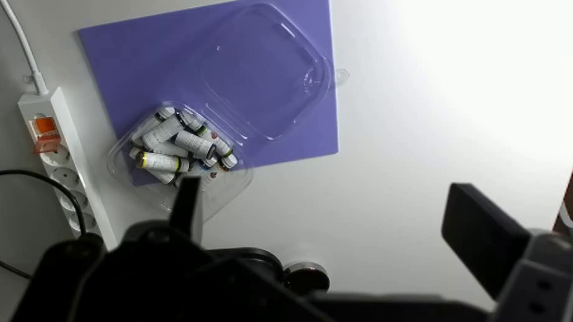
How wide is the lid at pixel (259,65), so I know how far to open the claw?
18.2 centimetres
depth from camera for the lid at pixel (259,65)
63.2 centimetres
Please report the distance between the lens and the power strip at pixel (64,162).
65.4 centimetres
